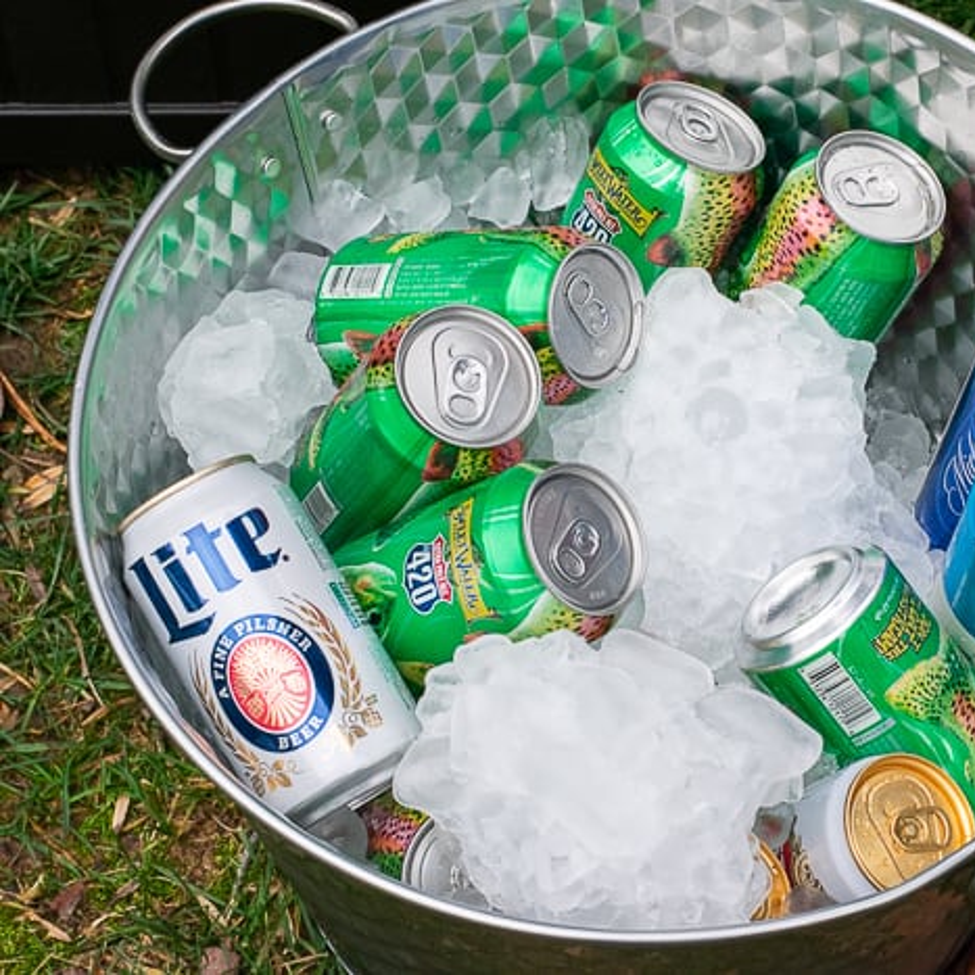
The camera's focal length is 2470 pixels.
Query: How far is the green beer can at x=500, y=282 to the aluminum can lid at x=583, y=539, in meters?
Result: About 0.106 m.
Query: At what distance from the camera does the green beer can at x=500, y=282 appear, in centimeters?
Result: About 90.4 cm.
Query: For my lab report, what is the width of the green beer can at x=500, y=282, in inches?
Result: About 2.6 in.
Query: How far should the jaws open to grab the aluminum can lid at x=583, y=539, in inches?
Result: About 2.2 in.
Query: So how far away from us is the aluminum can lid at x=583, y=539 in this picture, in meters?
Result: About 0.866 m.
